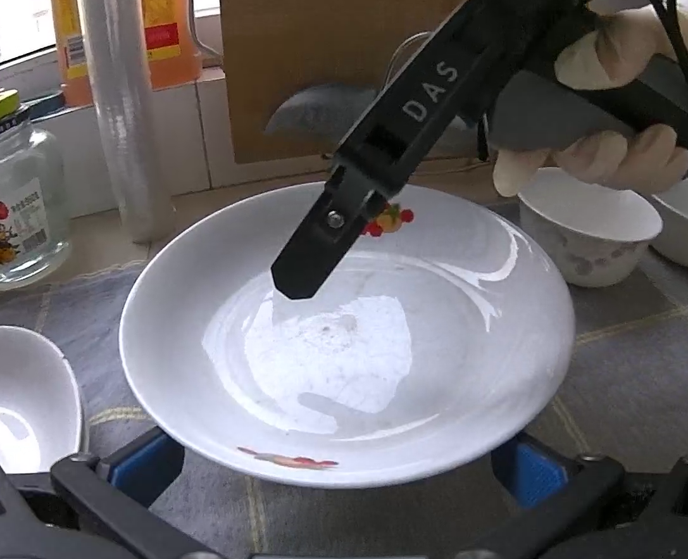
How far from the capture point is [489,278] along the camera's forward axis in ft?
0.649

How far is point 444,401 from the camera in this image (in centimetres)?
16.3

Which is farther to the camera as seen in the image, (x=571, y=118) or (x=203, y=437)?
(x=571, y=118)

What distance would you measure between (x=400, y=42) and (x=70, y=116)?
0.971 feet

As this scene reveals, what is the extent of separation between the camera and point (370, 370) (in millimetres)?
179

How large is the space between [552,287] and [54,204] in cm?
35.9

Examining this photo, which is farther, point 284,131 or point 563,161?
point 284,131

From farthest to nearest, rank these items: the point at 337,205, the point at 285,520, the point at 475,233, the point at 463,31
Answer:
the point at 475,233, the point at 285,520, the point at 337,205, the point at 463,31

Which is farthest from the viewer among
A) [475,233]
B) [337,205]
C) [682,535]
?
[475,233]

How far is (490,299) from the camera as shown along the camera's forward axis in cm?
19.1

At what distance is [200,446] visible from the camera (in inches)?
4.55

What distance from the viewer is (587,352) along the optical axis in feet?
0.824

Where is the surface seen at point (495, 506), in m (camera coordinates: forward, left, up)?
(0.176, -0.064, -0.095)

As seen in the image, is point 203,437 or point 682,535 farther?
point 203,437

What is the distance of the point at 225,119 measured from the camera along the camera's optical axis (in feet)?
1.352

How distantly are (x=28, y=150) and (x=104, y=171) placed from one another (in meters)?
0.106

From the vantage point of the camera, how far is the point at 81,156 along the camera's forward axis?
0.385 metres

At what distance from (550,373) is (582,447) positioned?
0.328ft

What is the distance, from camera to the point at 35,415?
0.201m

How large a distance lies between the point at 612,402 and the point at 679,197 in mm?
258

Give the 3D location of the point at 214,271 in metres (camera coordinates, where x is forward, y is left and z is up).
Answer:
(0.209, 0.059, 0.004)

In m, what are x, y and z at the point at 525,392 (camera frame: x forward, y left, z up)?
(0.136, -0.056, -0.034)

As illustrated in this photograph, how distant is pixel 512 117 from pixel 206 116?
1.039ft
